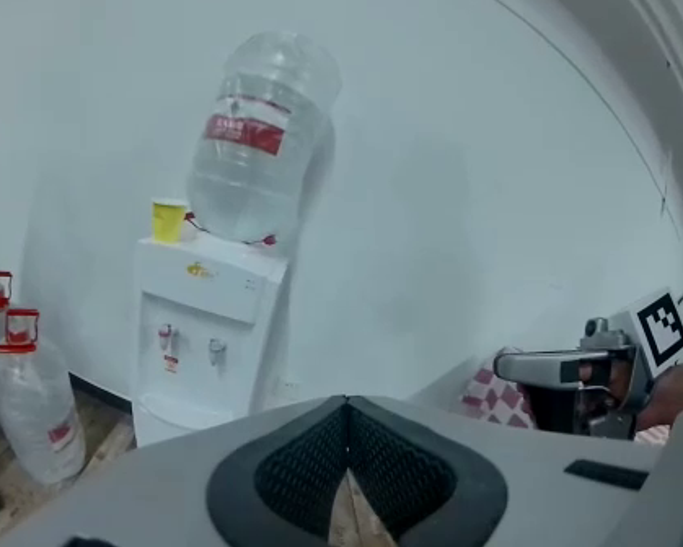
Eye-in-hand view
How much distance separates the camera from the dispenser at (x=201, y=336) in m?
=> 0.483
Please estimate how far the point at (x=468, y=214) lies from the dispenser at (x=201, y=336). Give it in m.
=> 0.871
How much further from the camera does the point at (x=563, y=347) appear to be than the point at (x=493, y=135) in m?
=> 0.277
Distance of the point at (x=514, y=422) from the lens in m?
=> 0.684
How far back from the lens is the point at (x=354, y=82) in m?
=> 0.645
